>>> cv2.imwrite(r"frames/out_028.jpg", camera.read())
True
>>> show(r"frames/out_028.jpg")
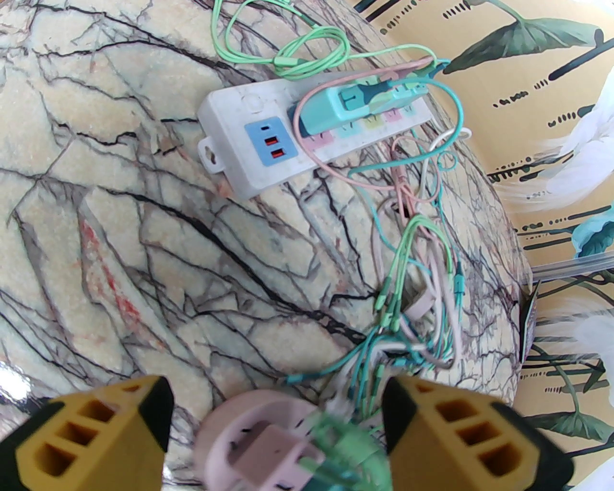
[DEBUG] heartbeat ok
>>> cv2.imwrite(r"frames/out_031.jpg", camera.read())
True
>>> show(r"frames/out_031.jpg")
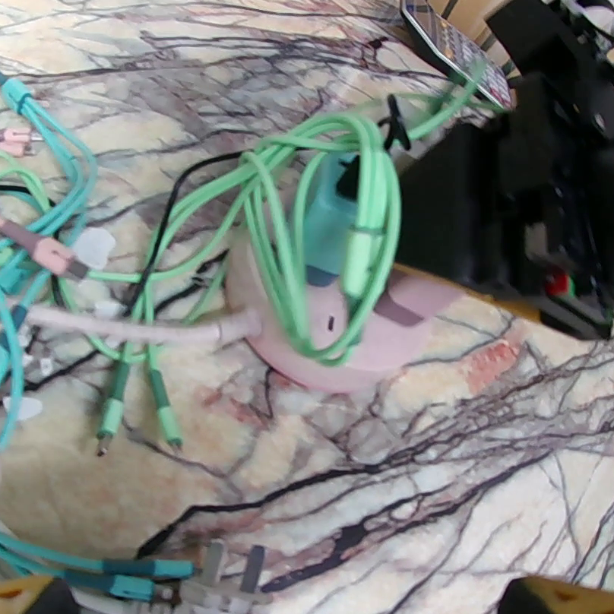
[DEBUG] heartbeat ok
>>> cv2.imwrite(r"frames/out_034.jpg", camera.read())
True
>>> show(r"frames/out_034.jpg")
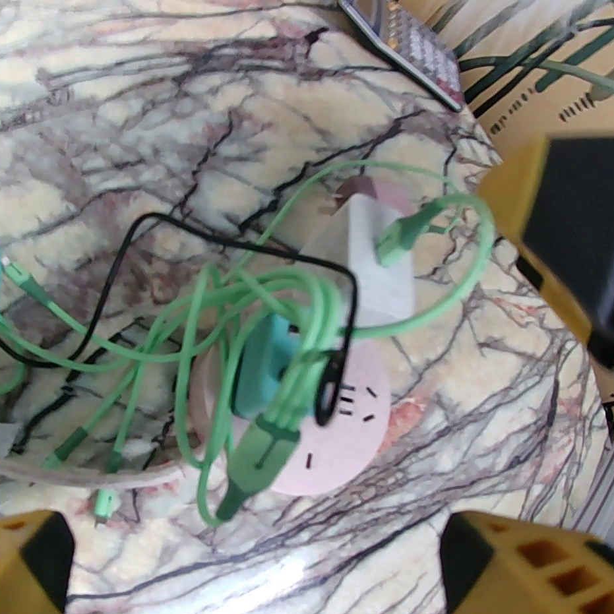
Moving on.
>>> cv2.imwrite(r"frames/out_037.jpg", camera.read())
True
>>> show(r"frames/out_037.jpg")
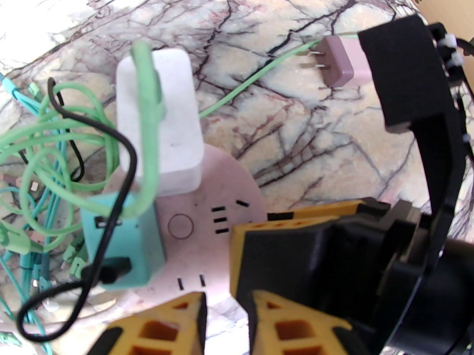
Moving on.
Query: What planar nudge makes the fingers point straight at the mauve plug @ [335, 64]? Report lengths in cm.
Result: right by 9.5; up by 6.9
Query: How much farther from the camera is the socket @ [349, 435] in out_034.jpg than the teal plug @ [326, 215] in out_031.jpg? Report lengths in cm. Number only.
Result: 3.7
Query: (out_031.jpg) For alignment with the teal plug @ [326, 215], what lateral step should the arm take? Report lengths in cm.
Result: right by 2.3
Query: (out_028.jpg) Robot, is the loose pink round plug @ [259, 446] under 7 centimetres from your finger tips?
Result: nope
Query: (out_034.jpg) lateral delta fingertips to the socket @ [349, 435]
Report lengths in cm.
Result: right by 5.4
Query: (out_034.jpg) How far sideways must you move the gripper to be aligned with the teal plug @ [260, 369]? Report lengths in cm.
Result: right by 0.8
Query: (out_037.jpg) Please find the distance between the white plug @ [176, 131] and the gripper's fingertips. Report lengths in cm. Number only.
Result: 6.3
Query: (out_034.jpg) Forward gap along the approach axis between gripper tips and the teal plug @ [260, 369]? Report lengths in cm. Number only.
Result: 7.2
